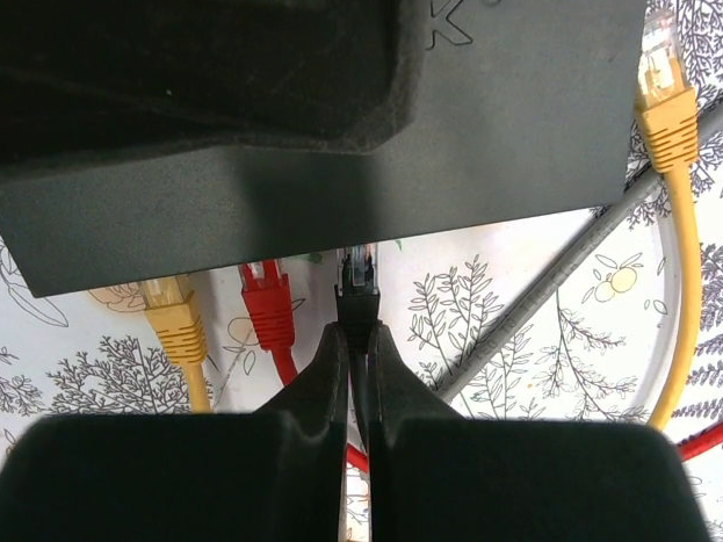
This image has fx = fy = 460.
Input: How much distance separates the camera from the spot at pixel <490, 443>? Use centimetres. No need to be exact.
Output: Estimated at 3 centimetres.
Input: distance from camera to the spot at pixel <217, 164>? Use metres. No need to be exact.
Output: 0.11 metres from the camera.
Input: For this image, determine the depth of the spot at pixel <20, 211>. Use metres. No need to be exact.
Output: Looks like 0.11 metres.
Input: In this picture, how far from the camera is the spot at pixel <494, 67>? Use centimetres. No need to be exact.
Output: Depth: 10 centimetres.
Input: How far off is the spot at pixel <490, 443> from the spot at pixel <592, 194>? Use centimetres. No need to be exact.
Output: That's roughly 10 centimetres.
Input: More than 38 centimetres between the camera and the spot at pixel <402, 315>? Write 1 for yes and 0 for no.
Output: 0
